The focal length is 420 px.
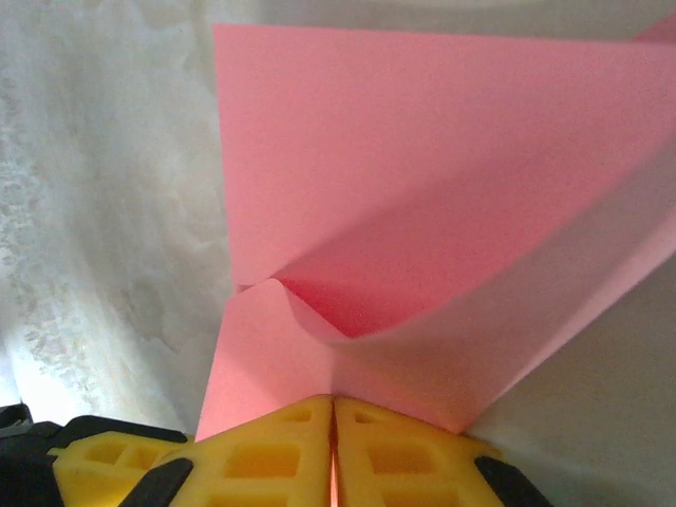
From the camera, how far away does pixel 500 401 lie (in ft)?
0.213

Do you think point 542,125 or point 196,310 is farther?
point 196,310

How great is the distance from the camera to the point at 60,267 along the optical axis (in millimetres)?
234

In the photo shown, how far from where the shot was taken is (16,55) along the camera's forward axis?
0.188 meters

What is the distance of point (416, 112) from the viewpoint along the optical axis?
6.1cm

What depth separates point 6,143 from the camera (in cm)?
24.5

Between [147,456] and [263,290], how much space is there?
8.4 centimetres

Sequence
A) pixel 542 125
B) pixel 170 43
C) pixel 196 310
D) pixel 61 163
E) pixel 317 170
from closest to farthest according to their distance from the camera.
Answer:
pixel 542 125
pixel 317 170
pixel 170 43
pixel 196 310
pixel 61 163

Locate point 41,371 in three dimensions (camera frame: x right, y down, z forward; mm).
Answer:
(-274, 105, 380)

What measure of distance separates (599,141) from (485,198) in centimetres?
1.5

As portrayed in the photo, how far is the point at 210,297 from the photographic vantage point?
12.1 centimetres

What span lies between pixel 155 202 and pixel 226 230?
0.128 ft

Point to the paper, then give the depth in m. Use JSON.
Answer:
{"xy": [444, 180], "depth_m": 0.061}

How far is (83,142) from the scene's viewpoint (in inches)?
6.25

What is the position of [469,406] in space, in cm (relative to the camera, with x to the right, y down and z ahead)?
(2.2, 2.5, 6.9)

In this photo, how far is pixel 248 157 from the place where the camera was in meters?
0.087

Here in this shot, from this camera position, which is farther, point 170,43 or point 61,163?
point 61,163

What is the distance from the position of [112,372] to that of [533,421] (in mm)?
217
